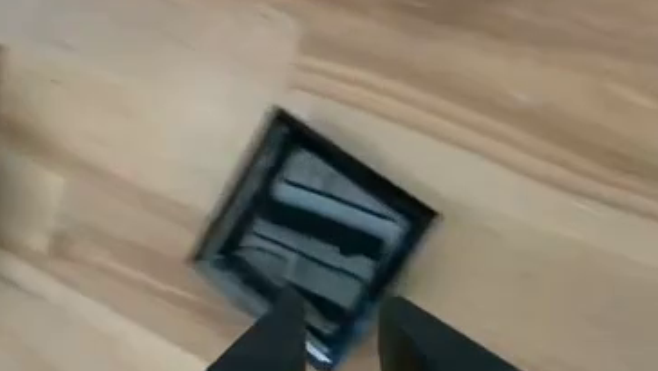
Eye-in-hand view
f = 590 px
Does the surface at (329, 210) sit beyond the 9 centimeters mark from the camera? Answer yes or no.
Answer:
yes
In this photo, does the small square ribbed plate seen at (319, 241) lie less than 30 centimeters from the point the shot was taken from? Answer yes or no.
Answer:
yes
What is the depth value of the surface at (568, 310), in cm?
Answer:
That's 17 centimeters.
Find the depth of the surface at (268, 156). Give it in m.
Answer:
Estimated at 0.19 meters.
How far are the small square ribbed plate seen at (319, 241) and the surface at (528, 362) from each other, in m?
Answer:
approx 0.07 meters
